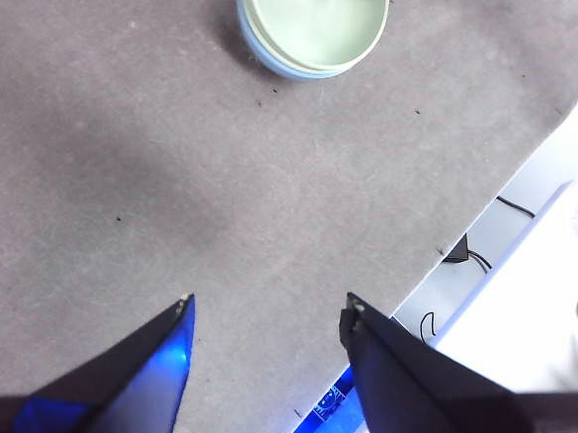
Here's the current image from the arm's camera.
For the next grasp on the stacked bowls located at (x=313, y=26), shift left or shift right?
right

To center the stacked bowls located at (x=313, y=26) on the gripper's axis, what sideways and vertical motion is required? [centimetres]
right by 4.4 and up by 9.5

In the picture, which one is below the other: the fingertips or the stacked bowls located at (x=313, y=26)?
the fingertips

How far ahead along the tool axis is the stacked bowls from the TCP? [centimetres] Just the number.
37.6

